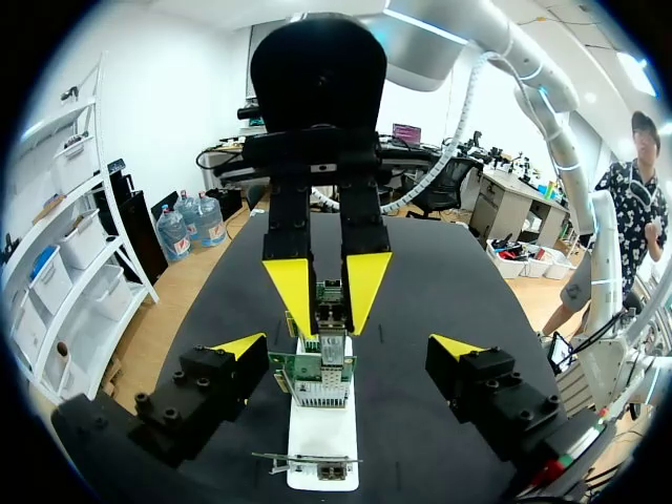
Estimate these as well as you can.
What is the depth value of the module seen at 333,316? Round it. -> Roughly 12 centimeters
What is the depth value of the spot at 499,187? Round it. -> Roughly 149 centimeters
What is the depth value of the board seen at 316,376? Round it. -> Roughly 16 centimeters
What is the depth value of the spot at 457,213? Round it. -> Roughly 260 centimeters
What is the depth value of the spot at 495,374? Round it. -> Roughly 6 centimeters
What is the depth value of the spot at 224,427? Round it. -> Roughly 18 centimeters
